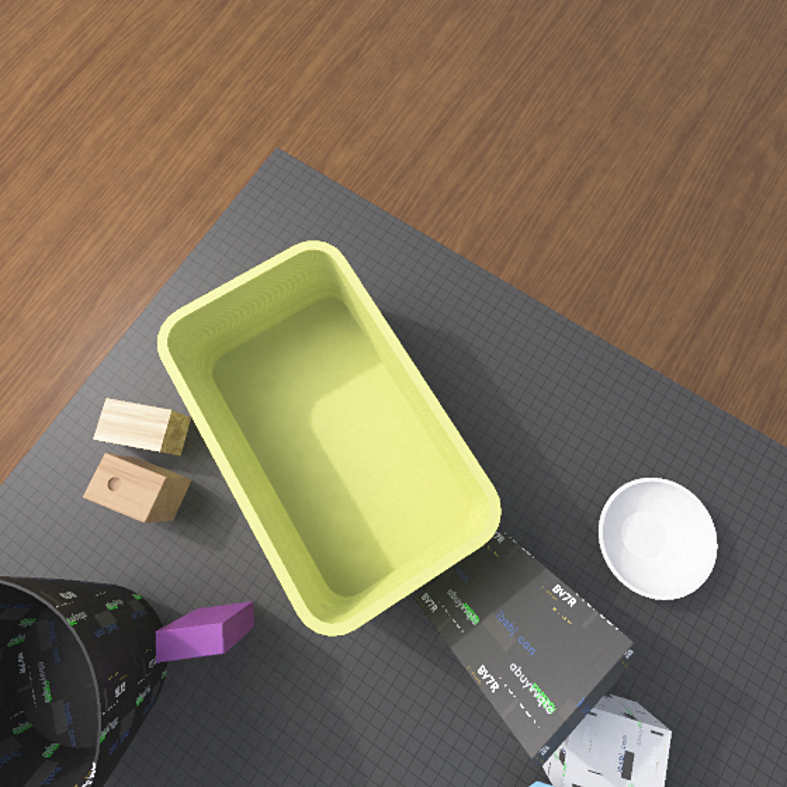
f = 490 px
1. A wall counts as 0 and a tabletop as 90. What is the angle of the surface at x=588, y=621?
42 deg
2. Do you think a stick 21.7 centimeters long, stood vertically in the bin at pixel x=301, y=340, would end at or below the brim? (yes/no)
no
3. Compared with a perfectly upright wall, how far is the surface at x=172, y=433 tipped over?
1 deg
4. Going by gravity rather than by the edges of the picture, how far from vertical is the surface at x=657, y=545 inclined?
89 deg
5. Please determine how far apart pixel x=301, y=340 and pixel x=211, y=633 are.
27.1 centimeters
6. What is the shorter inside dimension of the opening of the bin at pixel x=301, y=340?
15.3 centimeters
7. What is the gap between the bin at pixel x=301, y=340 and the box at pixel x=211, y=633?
5.9 centimeters
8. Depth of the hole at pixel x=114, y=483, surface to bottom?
0.4 centimeters
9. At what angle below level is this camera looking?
78 deg
